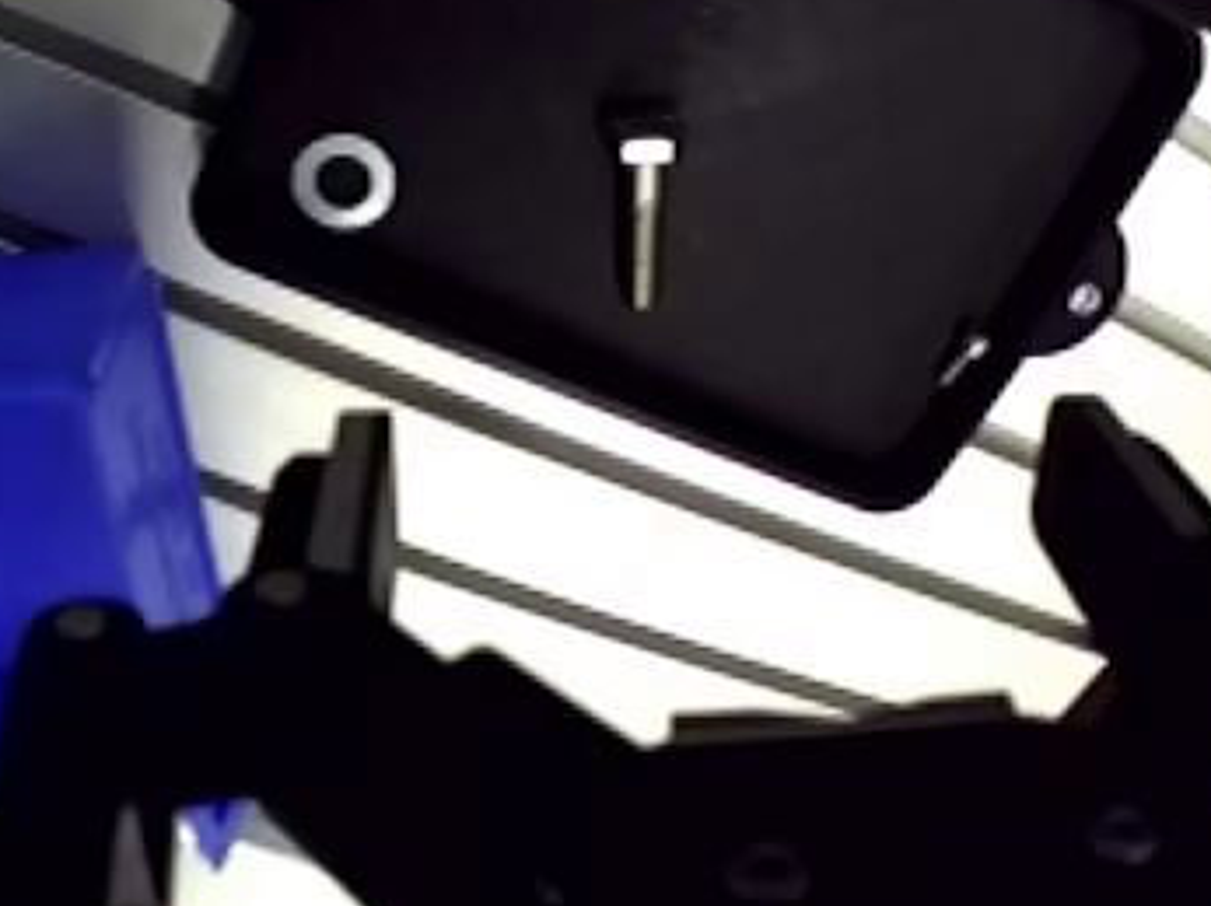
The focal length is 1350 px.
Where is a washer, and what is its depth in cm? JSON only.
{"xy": [344, 215], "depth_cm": 30.8}
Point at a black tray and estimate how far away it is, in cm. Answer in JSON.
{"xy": [922, 85], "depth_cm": 29.7}
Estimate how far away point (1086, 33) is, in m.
0.291
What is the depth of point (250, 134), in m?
0.299
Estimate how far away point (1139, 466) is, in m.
0.142
